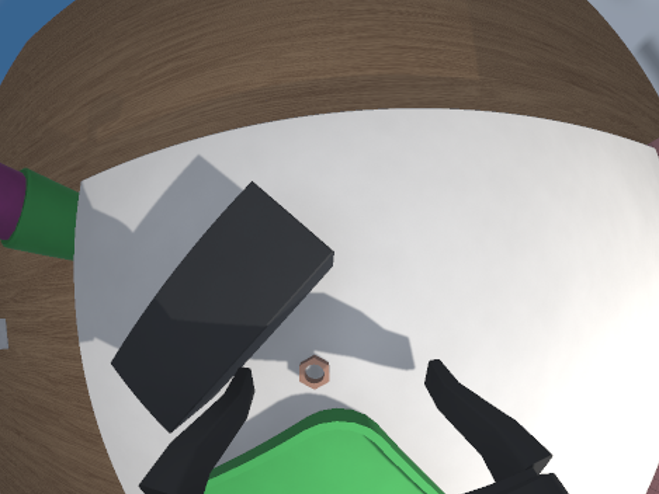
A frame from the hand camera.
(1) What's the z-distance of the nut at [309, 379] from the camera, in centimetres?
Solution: Close to 13.8 centimetres.
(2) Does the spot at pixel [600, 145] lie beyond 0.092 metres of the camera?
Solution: yes
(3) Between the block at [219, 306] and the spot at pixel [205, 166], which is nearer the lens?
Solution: The block at [219, 306], it seems.
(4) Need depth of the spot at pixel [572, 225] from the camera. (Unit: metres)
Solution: 0.158 metres from the camera.
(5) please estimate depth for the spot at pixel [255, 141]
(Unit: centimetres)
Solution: It's 16.7 centimetres away.
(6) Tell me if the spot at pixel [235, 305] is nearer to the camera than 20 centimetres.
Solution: yes
